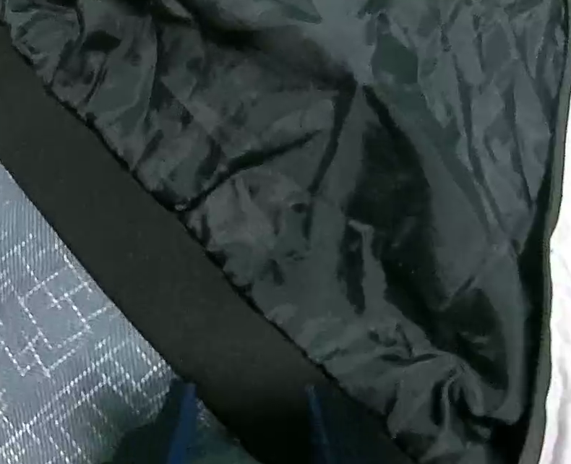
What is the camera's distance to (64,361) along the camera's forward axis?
0.358ft

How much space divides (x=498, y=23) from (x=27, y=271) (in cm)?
25.0

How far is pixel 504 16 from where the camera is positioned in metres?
0.207

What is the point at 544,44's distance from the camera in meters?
0.210

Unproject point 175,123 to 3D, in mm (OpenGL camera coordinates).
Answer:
(-33, 34, -129)

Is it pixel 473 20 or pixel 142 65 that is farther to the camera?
pixel 473 20

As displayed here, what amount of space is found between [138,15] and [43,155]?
58mm

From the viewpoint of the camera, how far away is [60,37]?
134mm

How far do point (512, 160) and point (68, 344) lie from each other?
18.6 cm

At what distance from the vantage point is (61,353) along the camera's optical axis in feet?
0.360

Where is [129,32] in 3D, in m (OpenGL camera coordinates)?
(-0.051, 0.070, -0.133)

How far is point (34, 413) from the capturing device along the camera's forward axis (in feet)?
0.331

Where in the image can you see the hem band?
(106, 219)

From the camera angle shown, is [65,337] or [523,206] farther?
[523,206]

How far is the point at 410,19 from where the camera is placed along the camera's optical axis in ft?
0.608

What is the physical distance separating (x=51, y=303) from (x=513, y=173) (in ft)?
0.599

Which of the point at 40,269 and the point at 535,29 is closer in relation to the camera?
the point at 40,269

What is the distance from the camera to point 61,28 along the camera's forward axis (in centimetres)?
13.5
